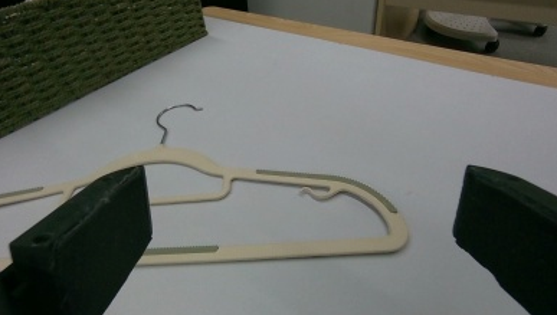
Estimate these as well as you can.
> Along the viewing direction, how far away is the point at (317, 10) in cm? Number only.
151.1
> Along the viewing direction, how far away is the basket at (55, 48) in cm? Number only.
36.1
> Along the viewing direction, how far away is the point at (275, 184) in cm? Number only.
26.5
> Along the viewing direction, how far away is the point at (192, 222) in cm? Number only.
24.3
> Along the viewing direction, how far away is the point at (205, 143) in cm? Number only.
31.4
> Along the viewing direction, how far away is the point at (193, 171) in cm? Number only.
28.6
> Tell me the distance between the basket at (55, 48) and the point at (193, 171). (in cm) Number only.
24.6
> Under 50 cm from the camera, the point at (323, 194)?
yes
